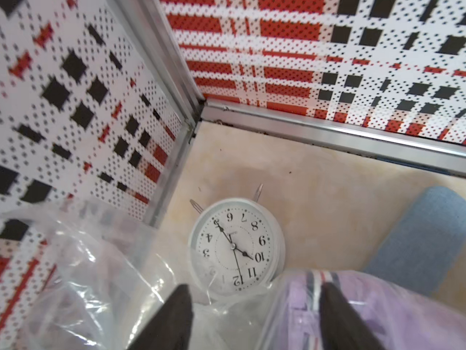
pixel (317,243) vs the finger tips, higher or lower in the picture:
Higher
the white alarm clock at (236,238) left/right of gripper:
Left
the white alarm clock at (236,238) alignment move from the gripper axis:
Left by 0.02 m and down by 0.11 m
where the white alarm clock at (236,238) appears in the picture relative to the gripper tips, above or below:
Above
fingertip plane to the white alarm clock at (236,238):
0.15 m
